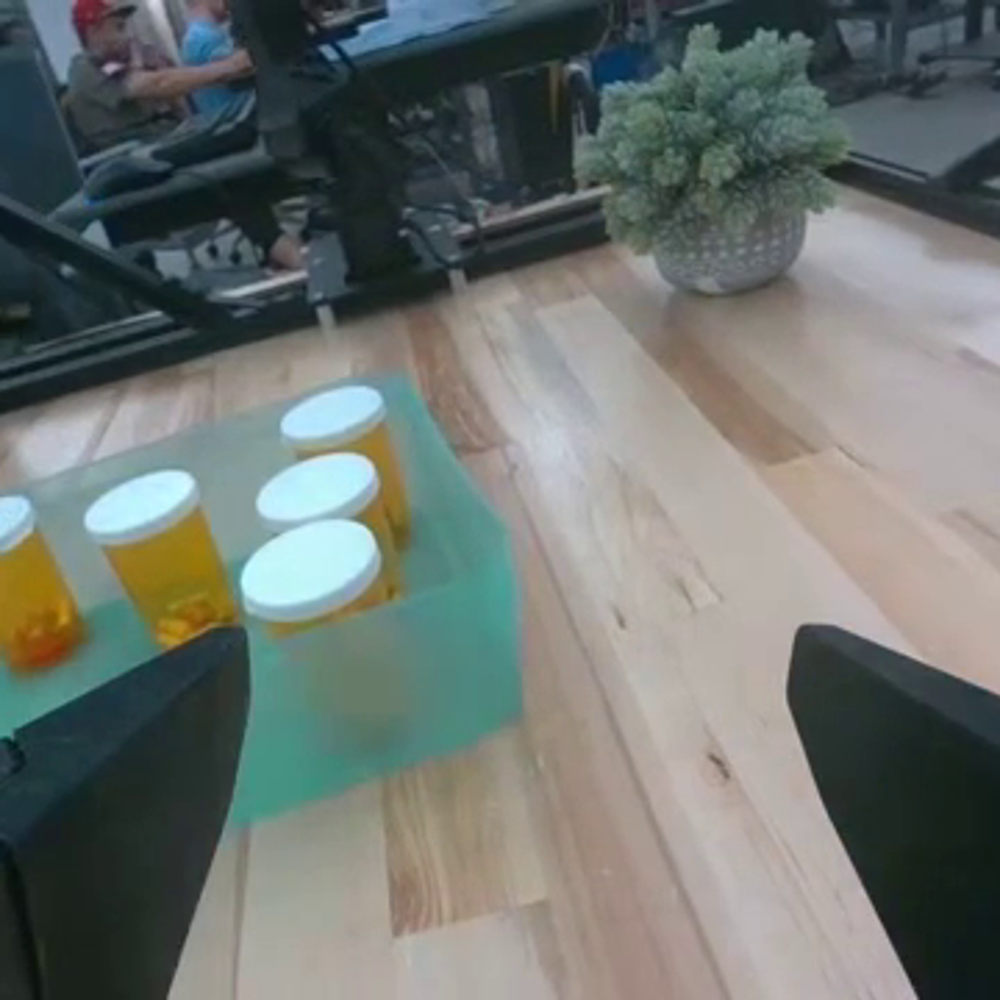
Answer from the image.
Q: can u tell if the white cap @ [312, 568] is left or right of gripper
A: Left
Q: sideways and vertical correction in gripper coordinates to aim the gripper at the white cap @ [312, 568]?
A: 49 millimeters to the left, then 58 millimeters down
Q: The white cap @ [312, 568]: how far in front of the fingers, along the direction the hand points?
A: 155 millimeters
